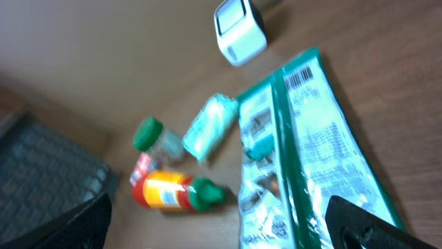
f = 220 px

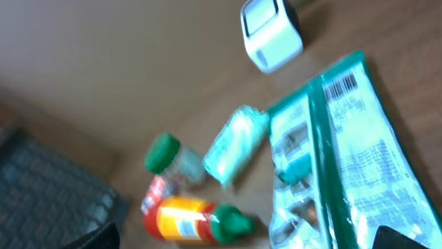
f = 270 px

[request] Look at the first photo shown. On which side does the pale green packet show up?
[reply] right
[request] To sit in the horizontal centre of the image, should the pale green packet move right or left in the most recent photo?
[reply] left
